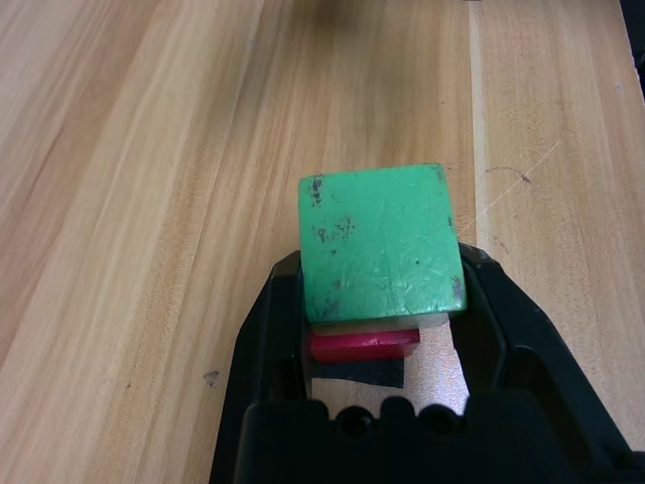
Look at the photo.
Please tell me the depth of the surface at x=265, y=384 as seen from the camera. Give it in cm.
7.7 cm.
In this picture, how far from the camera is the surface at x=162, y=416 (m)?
0.168 m.
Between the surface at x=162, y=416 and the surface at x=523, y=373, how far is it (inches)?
5.8 in.
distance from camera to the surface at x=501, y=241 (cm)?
18.6 cm.
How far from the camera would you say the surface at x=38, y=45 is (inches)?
10.6 in.
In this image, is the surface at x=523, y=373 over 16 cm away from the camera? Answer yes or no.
No.
